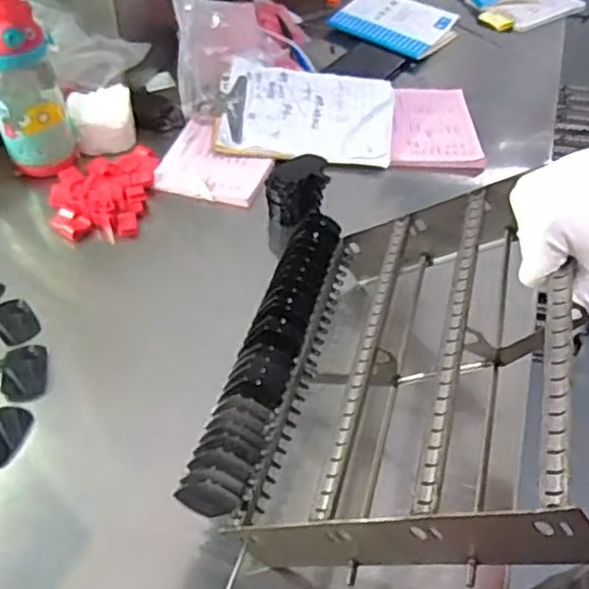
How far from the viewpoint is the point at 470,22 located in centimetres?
109.3

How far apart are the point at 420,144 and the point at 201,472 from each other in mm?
562

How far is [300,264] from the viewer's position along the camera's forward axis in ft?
1.950

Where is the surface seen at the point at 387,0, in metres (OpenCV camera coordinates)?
(0.151, -0.477, 1.104)

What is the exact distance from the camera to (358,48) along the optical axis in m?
1.041

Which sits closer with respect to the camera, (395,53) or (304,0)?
(395,53)

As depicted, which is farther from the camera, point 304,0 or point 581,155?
point 304,0

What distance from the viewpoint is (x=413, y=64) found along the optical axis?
1.008 meters

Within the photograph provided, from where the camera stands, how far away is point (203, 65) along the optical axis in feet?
2.873

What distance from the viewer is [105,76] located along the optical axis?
84.1cm

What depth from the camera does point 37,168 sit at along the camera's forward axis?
2.681 ft

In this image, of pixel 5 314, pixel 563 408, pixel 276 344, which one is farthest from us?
pixel 5 314

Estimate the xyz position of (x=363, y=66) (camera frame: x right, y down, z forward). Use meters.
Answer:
(0.102, -0.335, 0.999)

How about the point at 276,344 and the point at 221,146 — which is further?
the point at 221,146

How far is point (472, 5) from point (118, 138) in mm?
656

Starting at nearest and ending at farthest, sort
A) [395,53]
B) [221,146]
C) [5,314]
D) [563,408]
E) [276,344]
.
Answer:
[563,408]
[276,344]
[5,314]
[221,146]
[395,53]

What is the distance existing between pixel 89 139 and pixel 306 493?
50.2 centimetres

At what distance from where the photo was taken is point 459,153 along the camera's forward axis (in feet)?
2.783

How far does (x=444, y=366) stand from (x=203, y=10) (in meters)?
0.658

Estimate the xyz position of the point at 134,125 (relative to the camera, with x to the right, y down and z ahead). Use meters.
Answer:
(-0.195, -0.207, 0.848)

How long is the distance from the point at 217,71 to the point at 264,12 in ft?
0.632

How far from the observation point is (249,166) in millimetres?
822

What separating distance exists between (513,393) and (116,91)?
58.1 cm
